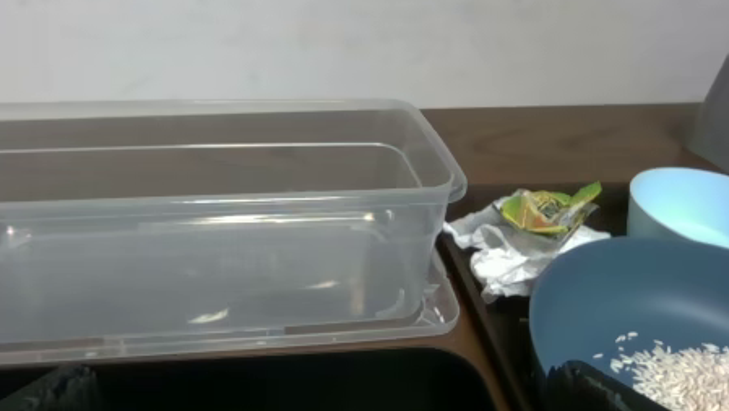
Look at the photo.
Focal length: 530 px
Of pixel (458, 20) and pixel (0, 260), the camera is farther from pixel (458, 20).
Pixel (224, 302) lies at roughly 29.6 cm from the camera.
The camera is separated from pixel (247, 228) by 26.9 cm.
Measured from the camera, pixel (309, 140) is 37.1 cm away.
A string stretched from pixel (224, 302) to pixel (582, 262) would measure 21.2 cm.
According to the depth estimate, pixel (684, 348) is 32.6 cm from the camera.
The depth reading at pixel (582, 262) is 32.5 cm.
